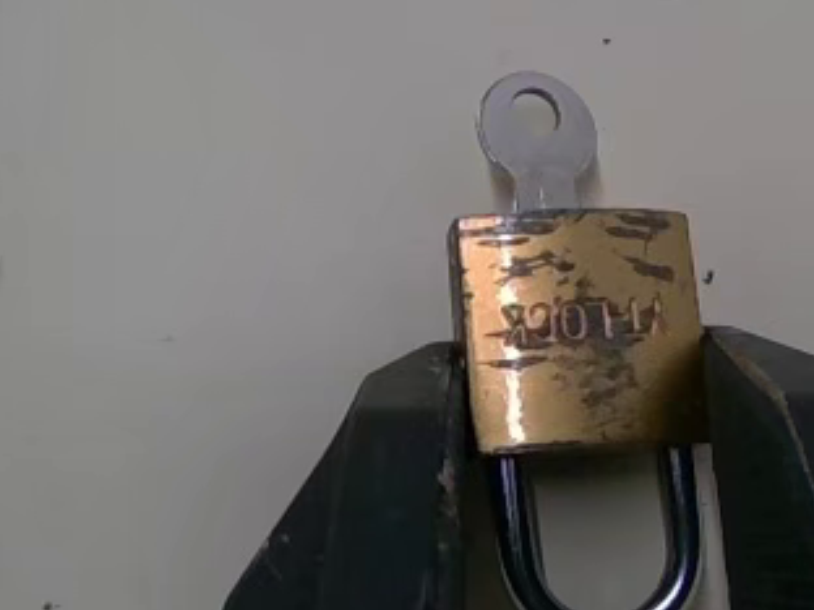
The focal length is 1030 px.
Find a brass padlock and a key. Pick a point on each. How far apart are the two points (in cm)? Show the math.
Brass padlock: pixel (583, 334), depth ≈ 9.9 cm
Key: pixel (536, 136), depth ≈ 11.1 cm
Offset across the image ≈ 2.1 cm
Depth offset = 11.1 − 9.9 = 1.2 cm
Straight-line distance = √(offset across the image² + depth offset²) = √(2.1² + 1.2²) = 2.4 cm
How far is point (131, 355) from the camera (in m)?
0.104
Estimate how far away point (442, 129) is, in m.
0.114
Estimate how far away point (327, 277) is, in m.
0.108
